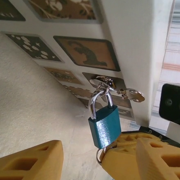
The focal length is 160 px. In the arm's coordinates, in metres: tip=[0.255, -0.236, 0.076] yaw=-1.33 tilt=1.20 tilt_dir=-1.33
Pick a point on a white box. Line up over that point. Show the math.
White box: pixel (139, 39)
Spot straight below the gripper: (18, 121)
Gap right in the picture ≈ -0.005 m (as if seen from straight overhead; perspective puts the point's pixel right of the landing spot)
Gap up in the picture ≈ 0.063 m
Picture right, in the arm's axes = (cos(yaw), sin(yaw)) = (cos(-1.33), sin(-1.33)) = (0.238, -0.971)
Picture up, in the arm's axes = (-sin(yaw), cos(yaw)) = (0.971, 0.238)
Move = gap right × picture right + gap up × picture up = -0.005 × (0.238, -0.971) + 0.063 × (0.971, 0.238) = (0.060, 0.020) m
Goal = tip + move = (0.255, -0.236) + (0.060, 0.020) = (0.315, -0.216) m
Length of the move = √(0.060² + 0.020²) = 0.063 m
Lined up already (within 0.02 m)? 0.063 ≥ 0.02, so no
